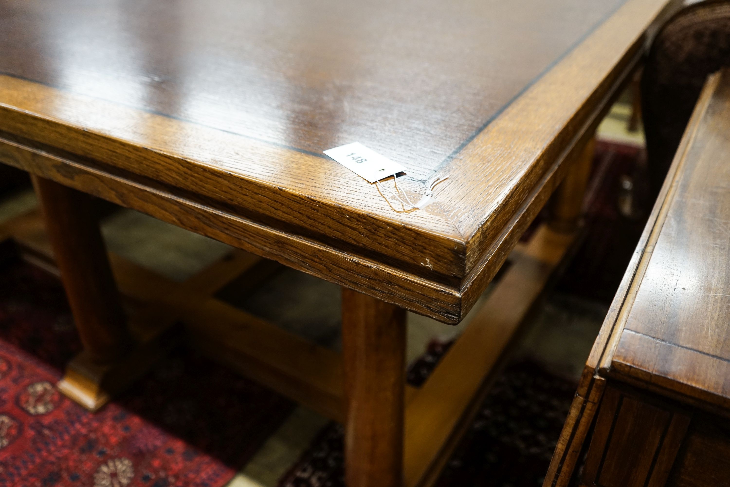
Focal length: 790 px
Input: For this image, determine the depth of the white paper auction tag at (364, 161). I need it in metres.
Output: 0.667 m
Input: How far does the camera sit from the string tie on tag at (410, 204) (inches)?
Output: 24.2 in
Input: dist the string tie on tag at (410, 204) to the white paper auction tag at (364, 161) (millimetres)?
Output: 74 mm
